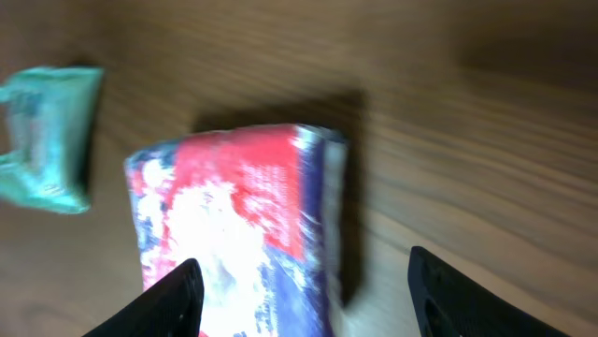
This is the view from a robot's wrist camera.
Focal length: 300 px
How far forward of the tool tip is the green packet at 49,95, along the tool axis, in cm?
15.5

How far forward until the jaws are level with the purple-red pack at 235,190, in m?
0.065

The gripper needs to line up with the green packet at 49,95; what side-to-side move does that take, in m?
0.188 to the left

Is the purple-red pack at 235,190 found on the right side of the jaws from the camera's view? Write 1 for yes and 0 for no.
0

